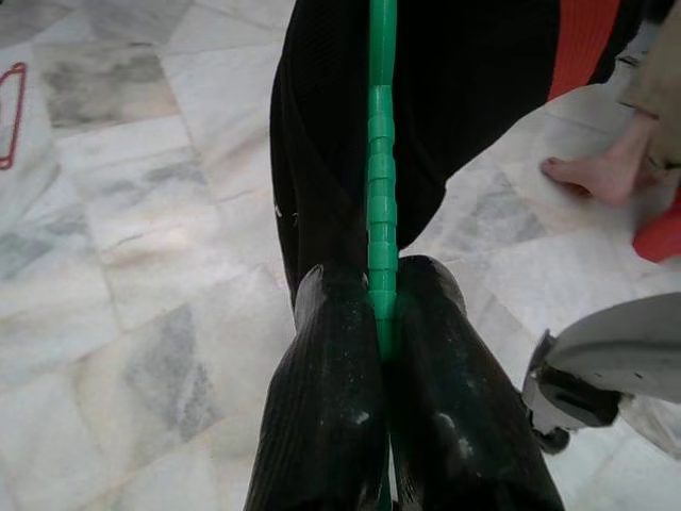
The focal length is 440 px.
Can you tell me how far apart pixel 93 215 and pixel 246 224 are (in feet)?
1.140

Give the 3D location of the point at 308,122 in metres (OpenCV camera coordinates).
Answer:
(-0.011, -0.036, 0.119)

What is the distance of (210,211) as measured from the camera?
3.134ft

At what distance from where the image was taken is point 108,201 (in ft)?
3.172

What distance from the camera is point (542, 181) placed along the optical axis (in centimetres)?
101.2

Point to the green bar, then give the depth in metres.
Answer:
[382,161], 0.096 metres

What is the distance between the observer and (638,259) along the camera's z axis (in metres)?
0.931

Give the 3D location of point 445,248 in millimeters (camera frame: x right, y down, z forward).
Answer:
(215, -10, 929)

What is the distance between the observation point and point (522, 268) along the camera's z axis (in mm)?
909

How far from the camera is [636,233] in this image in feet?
3.114

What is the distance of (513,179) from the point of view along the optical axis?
1.012 metres

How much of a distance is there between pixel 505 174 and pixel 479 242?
205 millimetres

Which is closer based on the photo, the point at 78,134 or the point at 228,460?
the point at 228,460

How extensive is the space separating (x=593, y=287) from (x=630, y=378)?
0.602m

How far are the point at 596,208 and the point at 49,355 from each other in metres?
1.199

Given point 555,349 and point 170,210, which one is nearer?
point 555,349

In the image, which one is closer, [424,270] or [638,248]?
[424,270]

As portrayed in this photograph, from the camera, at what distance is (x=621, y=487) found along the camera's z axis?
736 millimetres
